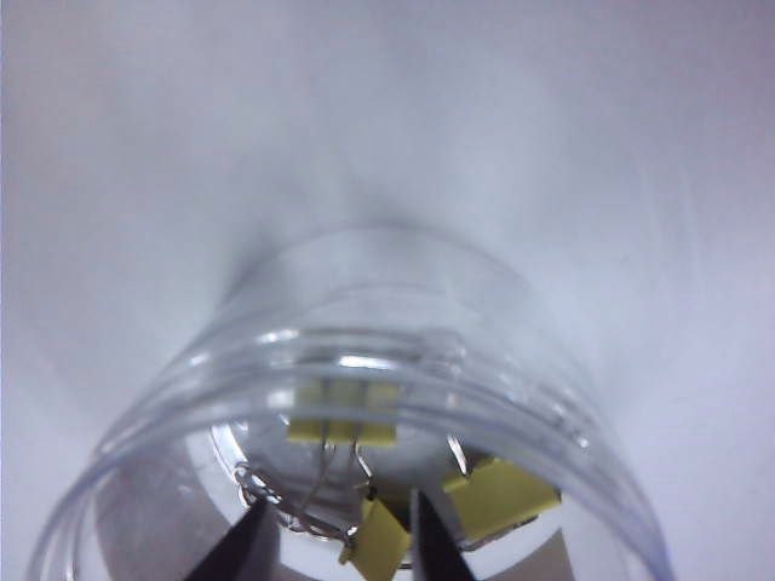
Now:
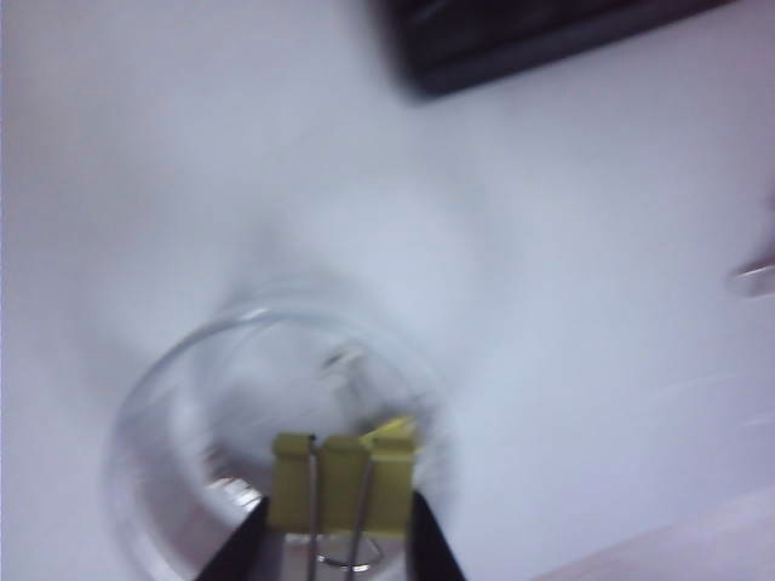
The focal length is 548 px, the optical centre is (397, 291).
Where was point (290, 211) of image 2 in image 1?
[348, 110]
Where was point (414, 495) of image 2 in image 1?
on the gripper
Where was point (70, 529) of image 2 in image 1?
[88, 552]
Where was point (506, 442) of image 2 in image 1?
[702, 477]
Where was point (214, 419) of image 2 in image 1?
[254, 434]
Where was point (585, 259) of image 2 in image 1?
out of view
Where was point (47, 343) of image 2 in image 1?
[5, 328]
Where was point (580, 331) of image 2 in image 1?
out of view
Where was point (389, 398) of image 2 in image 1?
[516, 414]
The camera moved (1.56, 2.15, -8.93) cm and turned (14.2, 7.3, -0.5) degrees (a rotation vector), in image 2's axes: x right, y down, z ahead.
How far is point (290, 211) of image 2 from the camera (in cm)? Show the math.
Match in image 1: (348, 110)
Lens distortion: small
With the camera's turn undone = (348, 110) rotated by (-14.2, -7.3, 0.5) degrees = (281, 249)
Disparity in y = 249 − 211 = 38 px
Pixels from centre = 249 − 291 = -42 px
Depth = (focal length × move down − pixels from centre × move ahead) / disparity = (548 × 2.15 − (-42) × (-8.93)) / 38 = (1178.2 − 375.06) / 38 = 803.14 / 38 = 21.1 cm
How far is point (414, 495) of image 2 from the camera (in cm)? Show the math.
Match in image 1: it moves with the camera, so can't triangulate
Depth ≈ 9.9 cm
